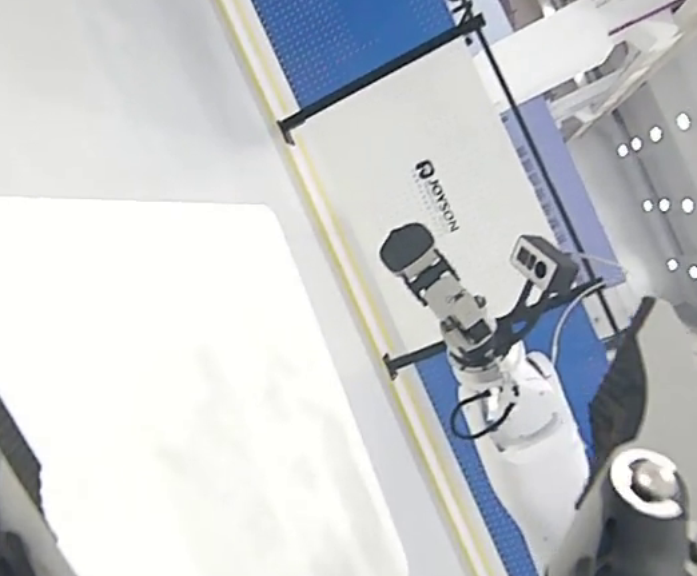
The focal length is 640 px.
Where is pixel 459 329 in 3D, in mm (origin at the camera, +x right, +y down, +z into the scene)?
(116, 43, 677)

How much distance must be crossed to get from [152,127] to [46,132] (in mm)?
587

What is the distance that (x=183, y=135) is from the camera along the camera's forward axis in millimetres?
2319

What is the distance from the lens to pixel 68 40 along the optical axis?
5.991 feet

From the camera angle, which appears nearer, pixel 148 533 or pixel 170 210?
pixel 148 533

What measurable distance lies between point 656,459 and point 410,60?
3415 millimetres

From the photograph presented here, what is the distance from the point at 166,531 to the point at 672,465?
1.521ft

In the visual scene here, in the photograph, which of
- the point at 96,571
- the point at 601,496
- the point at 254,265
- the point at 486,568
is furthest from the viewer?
the point at 486,568

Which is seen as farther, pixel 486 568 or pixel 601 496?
pixel 486 568

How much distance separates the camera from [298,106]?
11.560 feet

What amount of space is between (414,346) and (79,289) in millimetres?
3076

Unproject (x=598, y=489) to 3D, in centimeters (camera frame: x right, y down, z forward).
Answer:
(3.4, 2.7, 8.8)

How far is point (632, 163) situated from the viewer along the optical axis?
7336 mm

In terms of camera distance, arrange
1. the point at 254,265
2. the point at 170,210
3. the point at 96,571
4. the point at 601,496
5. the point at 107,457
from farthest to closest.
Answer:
1. the point at 254,265
2. the point at 170,210
3. the point at 107,457
4. the point at 96,571
5. the point at 601,496

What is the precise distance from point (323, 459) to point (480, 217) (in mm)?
2612

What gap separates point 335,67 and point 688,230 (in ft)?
17.832

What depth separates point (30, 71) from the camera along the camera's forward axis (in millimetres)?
1598

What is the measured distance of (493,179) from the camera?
3.234m

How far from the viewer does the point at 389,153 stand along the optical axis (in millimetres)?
3376

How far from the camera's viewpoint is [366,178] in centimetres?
343.2

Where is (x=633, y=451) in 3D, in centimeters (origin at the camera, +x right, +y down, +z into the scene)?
(4.0, 2.3, 9.2)

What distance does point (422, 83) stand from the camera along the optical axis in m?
3.289
